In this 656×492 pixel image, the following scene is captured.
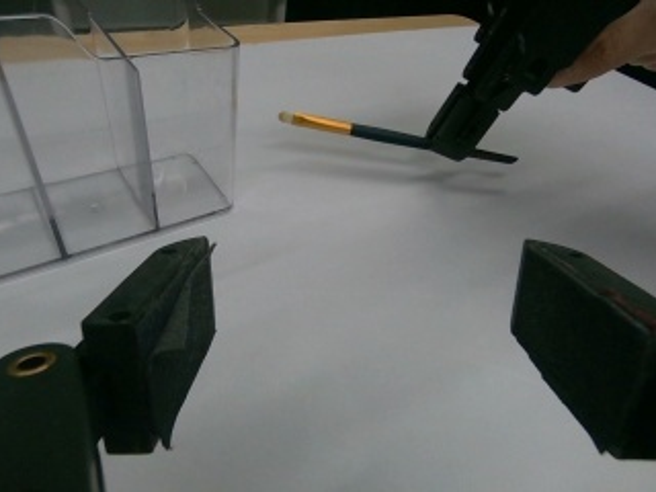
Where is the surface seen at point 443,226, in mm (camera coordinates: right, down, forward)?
(66, -11, 256)

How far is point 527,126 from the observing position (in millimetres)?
374

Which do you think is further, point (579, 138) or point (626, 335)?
point (579, 138)

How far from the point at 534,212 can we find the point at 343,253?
13.8 cm

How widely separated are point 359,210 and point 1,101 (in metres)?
0.170

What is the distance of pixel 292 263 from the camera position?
0.705 feet

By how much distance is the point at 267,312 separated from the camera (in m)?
0.191

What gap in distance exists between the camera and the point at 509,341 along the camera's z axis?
8.01 inches

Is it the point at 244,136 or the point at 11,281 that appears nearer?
the point at 11,281

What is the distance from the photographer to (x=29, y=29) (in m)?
0.131

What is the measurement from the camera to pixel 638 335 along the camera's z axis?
0.220 ft

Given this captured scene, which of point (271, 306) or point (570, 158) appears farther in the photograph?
point (570, 158)

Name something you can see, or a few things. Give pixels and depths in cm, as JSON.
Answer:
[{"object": "gold ferrule", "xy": [326, 124], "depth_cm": 26.5}]

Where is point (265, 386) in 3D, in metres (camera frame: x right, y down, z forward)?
(-0.024, 0.053, 0.167)

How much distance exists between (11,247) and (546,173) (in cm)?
32.4

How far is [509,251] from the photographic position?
0.251m

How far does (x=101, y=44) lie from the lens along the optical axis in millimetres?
187

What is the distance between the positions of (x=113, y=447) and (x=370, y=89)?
1.152ft
